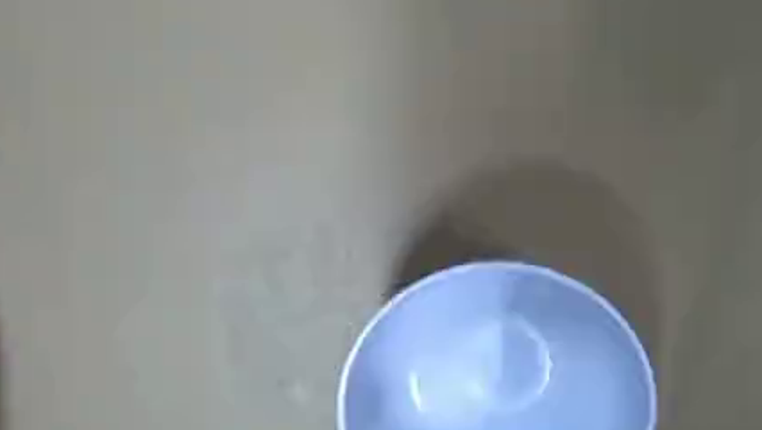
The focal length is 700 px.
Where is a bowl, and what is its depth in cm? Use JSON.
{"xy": [499, 386], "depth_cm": 33.9}
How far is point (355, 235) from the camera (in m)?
0.331
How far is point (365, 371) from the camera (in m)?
0.303
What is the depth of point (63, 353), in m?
0.345
